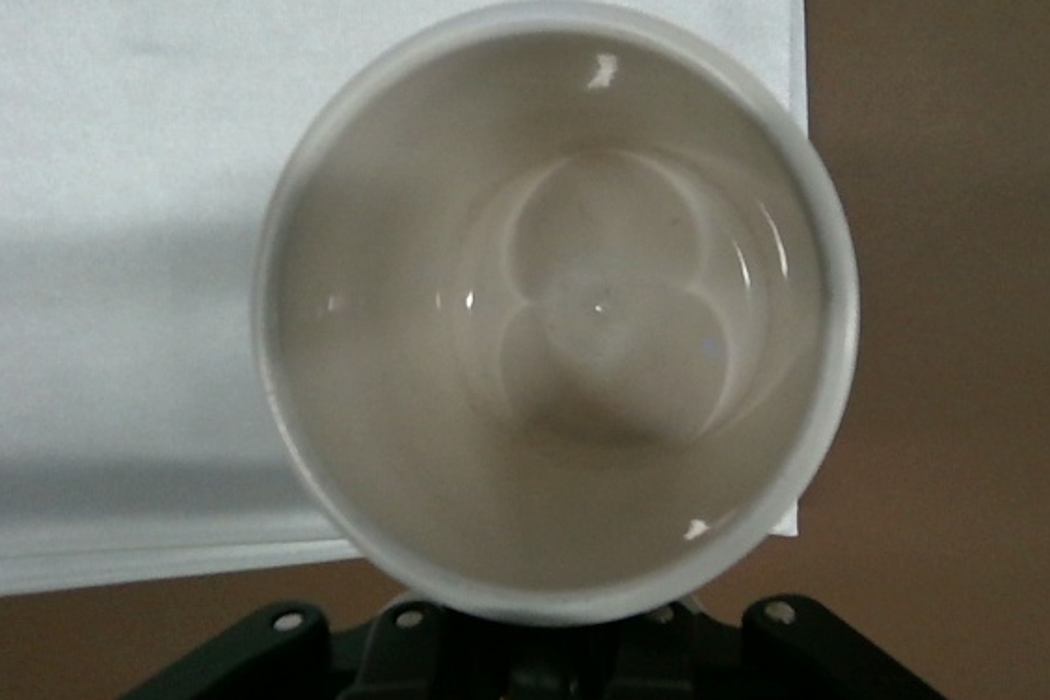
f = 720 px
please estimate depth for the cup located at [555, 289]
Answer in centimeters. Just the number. 17.0
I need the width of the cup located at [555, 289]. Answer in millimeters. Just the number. 91
